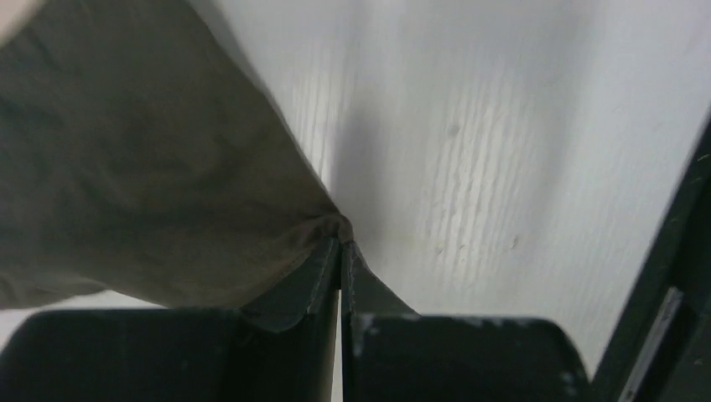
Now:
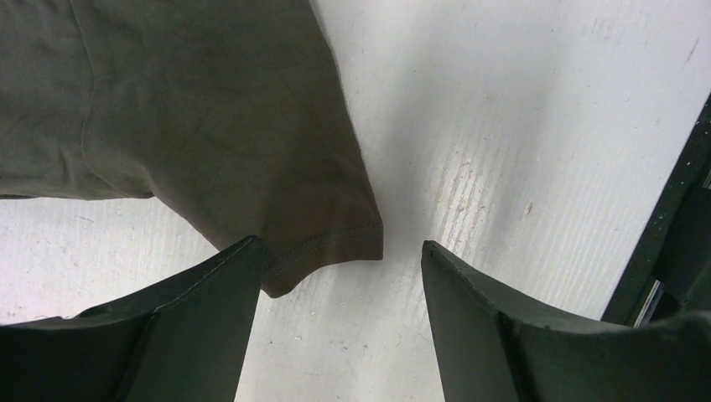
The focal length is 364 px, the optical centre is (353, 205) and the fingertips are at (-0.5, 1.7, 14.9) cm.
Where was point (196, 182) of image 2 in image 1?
[150, 268]
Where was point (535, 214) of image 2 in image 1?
[523, 245]
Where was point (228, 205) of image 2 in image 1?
[195, 279]
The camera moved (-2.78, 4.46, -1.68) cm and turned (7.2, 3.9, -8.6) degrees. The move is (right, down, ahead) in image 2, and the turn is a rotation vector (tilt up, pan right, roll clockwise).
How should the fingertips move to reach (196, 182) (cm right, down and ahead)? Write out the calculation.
Match in image 1: (150, 268)
Lens distortion: small
Corrected for the turn = (150, 268) rotated by (-7.2, -3.9, 8.6) degrees = (99, 284)
Shift in y = 284 - 182 = 102 px
Pixels from centre = 284 - 205 = 79 px
Depth = (focal length * move down - pixels from centre * move ahead) / shift = (364 * 4.46 - 79 * (-1.68)) / 102 = (1623.44 - (-132.72)) / 102 = 1756.16 / 102 = 17.2 cm
Right of the camera = (x - centre x) * depth / focal length = (196 - 353) * 17.2 / 364 = -7.4 cm
Down from the camera = (y - centre y) * depth / focal length = (182 - 205) * 17.2 / 364 = -1.1 cm
From the fingertips = (right, down, depth) - fingertips = (-7.4, -1.1, 17.2) - (-0.5, 1.7, 14.9) = (-6.9, -2.8, 2.3) cm
Would the fingertips close on that exact spot? no
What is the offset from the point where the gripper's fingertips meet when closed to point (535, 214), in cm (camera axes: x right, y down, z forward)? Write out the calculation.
Match in image 1: (523, 245)
Lens distortion: small
Corrected for the turn = (523, 245) rotated by (-7.2, -3.9, 8.6) degrees = (487, 314)
Shift in y = 314 - 214 = 100 px
Pixels from centre = 314 - 205 = 109 px
Depth = (focal length * move down - pixels from centre * move ahead) / shift = (364 * 4.46 - 109 * (-1.68)) / 100 = (1623.44 - (-183.12)) / 100 = 1806.56 / 100 = 18.1 cm
Right of the camera = (x - centre x) * depth / focal length = (535 - 353) * 18.1 / 364 = 9.1 cm
Down from the camera = (y - centre y) * depth / focal length = (214 - 205) * 18.1 / 364 = 0.4 cm
From the fingertips = (right, down, depth) - fingertips = (9.1, 0.4, 18.1) - (-0.5, 1.7, 14.9) = (9.6, -1.3, 3.2) cm
Would the fingertips close on that exact spot? no
